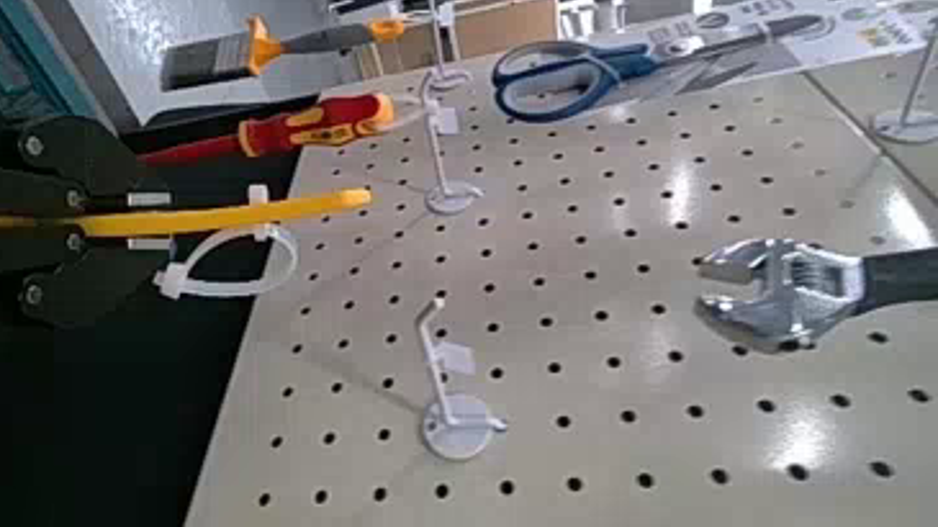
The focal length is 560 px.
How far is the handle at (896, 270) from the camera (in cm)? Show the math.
Physical span: about 1.6 cm
Edge pixels: (894, 253), (901, 301)
Span in pixels = sqrt((901 - 894)^2 + (301 - 253)^2) = 49 px
Depth = focal length * physical span / span in pixels = 560 * 1.6 / 49 = 18.3 cm
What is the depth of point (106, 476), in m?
0.313
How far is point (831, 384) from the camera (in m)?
0.240
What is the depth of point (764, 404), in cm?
24.3
